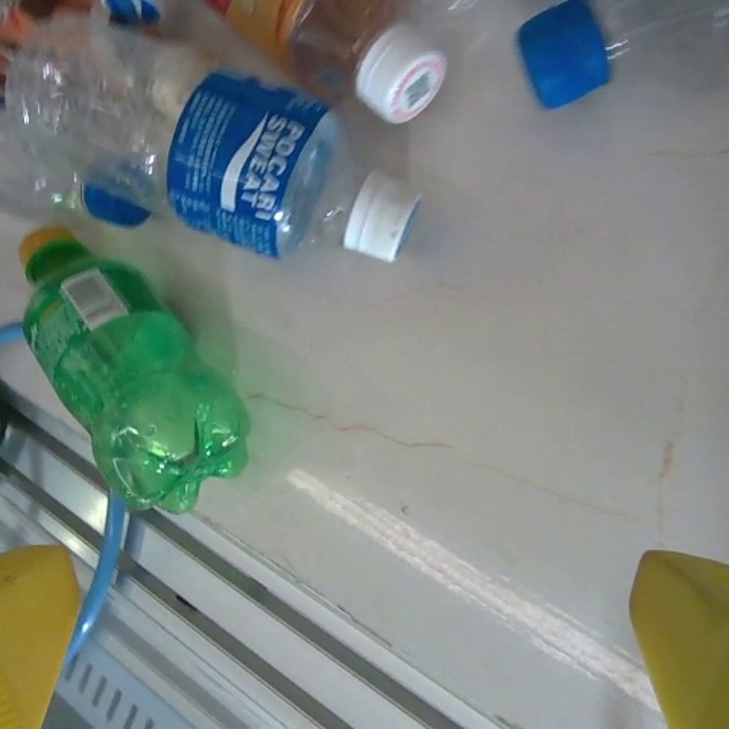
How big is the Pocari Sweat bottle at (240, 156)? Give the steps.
Actual span ≈ 16.4 cm
Edges: (12, 63), (408, 226)
Apparent span = √((408 - 12)² + (226 - 63)²) = 428 px
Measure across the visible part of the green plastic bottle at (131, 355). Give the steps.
Actual span ≈ 5.8 cm
Edges: (64, 403), (180, 322)
Apparent span = √((180 - 64)² + (403 - 322)²) = 141 px
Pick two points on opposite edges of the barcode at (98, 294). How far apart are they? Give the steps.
Actual span ≈ 1.8 cm
Edges: (76, 310), (111, 286)
Apparent span = √((111 - 76)² + (310 - 286)²) = 42 px
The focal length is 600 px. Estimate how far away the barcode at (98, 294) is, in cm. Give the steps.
Depth = focal length × actual span / apparent span = 600 × 1.8 / 42 = 25.7 cm
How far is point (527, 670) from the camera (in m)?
0.223
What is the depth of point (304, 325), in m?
0.266
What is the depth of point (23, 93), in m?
0.225
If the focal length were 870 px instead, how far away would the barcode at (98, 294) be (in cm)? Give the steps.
Depth = focal length × actual span / apparent span = 870 × 1.8 / 42 = 37.3 cm
